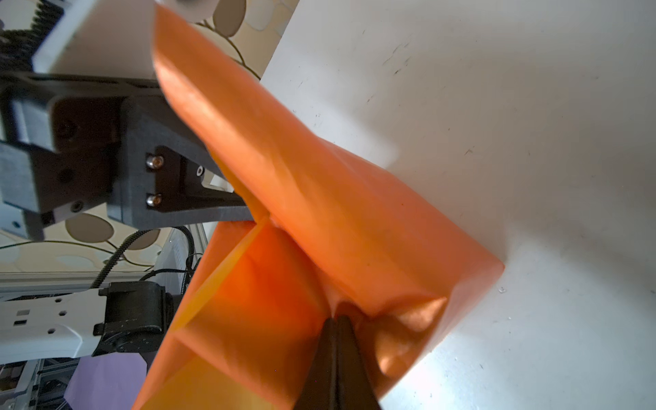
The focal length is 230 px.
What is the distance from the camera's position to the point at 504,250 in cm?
17.4

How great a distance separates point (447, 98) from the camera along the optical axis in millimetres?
225

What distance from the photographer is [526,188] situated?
17.3cm

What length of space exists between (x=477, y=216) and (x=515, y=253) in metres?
0.04

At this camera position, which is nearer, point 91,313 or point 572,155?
point 572,155

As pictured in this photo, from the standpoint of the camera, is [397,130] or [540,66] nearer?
[540,66]

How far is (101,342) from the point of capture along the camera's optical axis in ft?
0.94

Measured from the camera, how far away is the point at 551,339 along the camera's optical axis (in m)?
0.15

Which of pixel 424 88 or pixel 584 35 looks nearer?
pixel 584 35

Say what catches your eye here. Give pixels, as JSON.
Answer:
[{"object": "paper", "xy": [319, 213]}]

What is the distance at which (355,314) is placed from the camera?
0.09m

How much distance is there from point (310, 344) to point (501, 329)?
15.6 cm

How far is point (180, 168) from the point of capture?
0.440ft

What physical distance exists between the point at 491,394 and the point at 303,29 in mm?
519

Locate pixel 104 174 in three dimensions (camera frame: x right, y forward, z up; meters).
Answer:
(-0.119, 0.118, 0.012)

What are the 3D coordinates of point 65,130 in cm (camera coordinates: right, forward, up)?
(-10.5, 8.9, 2.5)

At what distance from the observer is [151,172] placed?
0.386ft

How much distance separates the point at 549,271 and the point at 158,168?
9.82 inches
